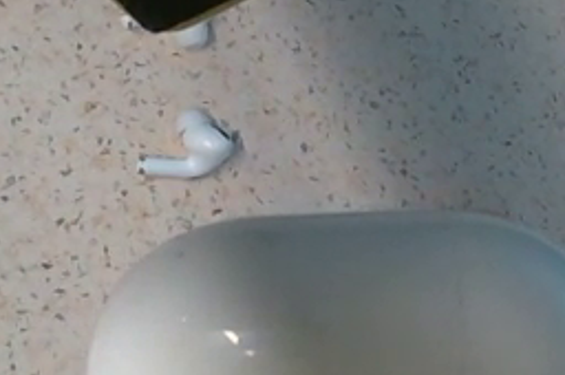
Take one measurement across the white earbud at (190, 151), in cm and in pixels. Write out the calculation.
Actual size ≈ 2.5 cm
Edges: (169, 176), (216, 124)
Apparent size = sqrt((216 - 169)^2 + (176 - 124)^2) = 70 px
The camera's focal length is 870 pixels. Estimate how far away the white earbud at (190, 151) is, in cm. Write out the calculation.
Distance = focal length * actual size / apparent size = 870 * 2.5 / 70 = 31.1 cm
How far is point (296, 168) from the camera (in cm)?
32.0
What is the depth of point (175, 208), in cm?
30.0
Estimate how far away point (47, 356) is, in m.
0.271
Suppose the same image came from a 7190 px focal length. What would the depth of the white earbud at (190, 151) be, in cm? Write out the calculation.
Distance = focal length * actual size / apparent size = 7190 * 2.5 / 70 = 256.8 cm
